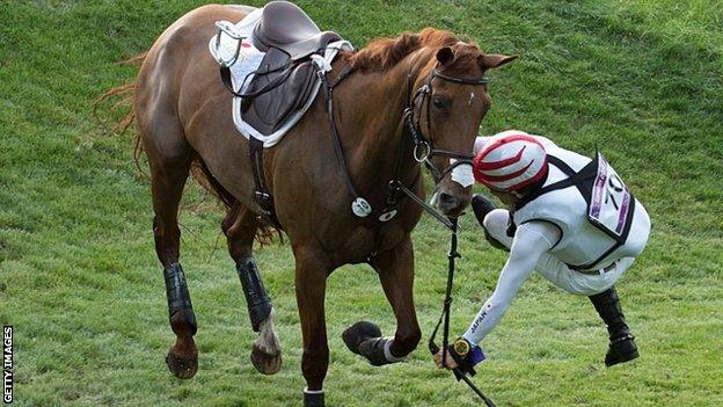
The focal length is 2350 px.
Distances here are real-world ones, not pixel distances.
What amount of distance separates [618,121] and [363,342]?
14.9 metres

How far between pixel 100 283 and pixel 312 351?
564 centimetres

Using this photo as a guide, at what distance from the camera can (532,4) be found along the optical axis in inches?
1229

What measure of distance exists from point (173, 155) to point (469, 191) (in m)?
4.80

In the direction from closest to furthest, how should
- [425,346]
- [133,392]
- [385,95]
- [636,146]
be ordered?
[385,95] → [133,392] → [425,346] → [636,146]

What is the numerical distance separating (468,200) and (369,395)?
400 centimetres

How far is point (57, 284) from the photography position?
16.5 m

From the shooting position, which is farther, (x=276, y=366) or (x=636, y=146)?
(x=636, y=146)

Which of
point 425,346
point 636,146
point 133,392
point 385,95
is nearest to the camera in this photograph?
point 385,95

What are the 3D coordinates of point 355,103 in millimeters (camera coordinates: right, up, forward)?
(-30, 467, 11000)

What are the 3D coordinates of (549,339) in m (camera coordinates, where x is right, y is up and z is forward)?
(1.30, -0.93, 16.17)

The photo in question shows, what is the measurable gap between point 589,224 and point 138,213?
9997 mm

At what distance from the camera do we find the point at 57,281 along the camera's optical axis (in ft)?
54.6

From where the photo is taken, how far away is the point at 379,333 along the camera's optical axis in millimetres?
12695

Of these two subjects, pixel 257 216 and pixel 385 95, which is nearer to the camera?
pixel 385 95

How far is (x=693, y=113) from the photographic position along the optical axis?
27.7 meters

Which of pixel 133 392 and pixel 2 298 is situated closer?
pixel 133 392

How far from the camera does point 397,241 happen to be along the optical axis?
11406 mm

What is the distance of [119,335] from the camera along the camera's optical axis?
48.4ft

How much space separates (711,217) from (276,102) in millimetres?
12639

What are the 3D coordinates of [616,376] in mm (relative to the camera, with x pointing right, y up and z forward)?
(1514, -1023, 13906)

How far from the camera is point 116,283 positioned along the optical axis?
1711 cm

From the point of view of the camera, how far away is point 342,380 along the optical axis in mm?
13773
